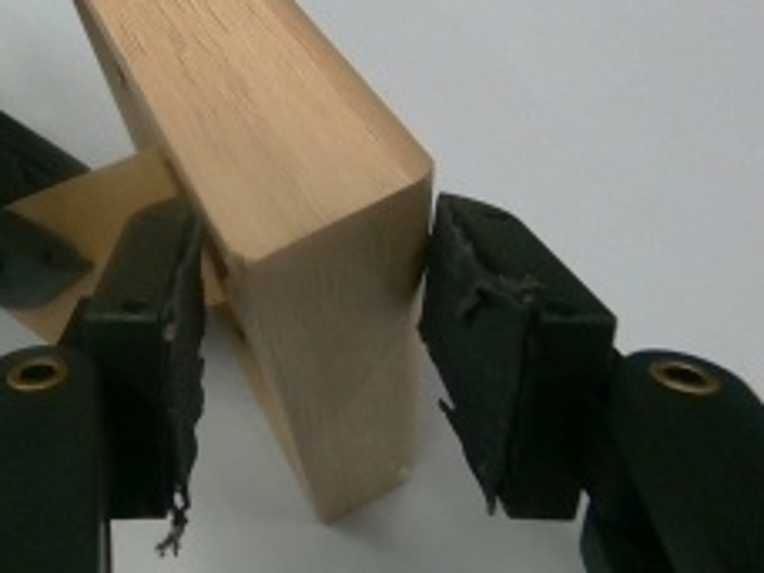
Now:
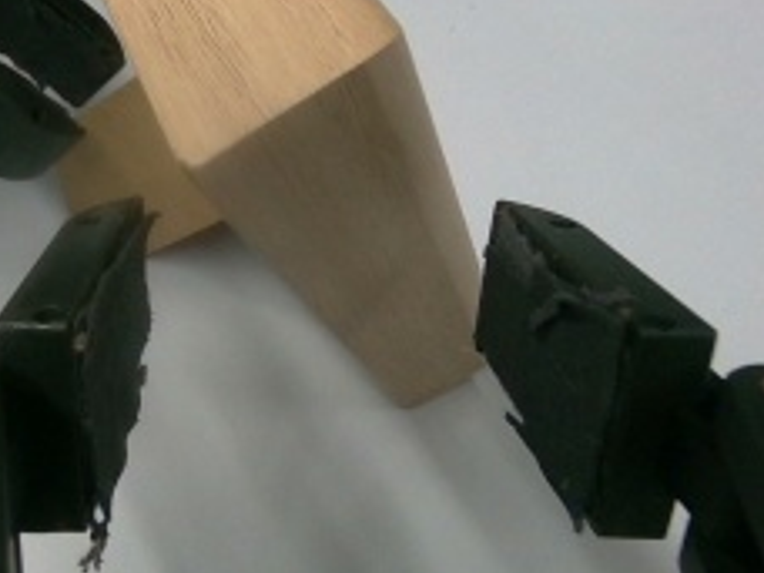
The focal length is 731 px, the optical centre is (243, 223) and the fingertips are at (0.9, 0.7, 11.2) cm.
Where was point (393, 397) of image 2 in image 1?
[321, 512]
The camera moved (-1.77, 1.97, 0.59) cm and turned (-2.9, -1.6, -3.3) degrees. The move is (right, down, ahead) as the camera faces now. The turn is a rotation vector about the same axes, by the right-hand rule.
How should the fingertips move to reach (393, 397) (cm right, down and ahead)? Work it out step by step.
In image 1: (321, 512)
Lens distortion: small
With the camera's turn undone = (321, 512) rotated by (2.9, 1.6, 3.3) degrees = (325, 475)
Shift in y = 475 - 397 = 78 px
Pixels from centre = 475 - 223 = 252 px
Depth = (focal length · move down - pixels from centre · move ahead) / shift = (731 · 1.97 - 252 · 0.59) / 78 = (1440.07 - 148.68) / 78 = 1291.39 / 78 = 16.6 cm
Right of the camera = (x - centre x) · depth / focal length = (393 - 243) · 16.6 / 731 = 3.4 cm
Down from the camera = (y - centre y) · depth / focal length = (397 - 223) · 16.6 / 731 = 4.0 cm
Offset = (right, down, depth) - fingertips = (3.4, 4.0, 16.6) - (0.9, 0.7, 11.2) = (2.5, 3.3, 5.4) cm
Would the fingertips close on that exact spot? no
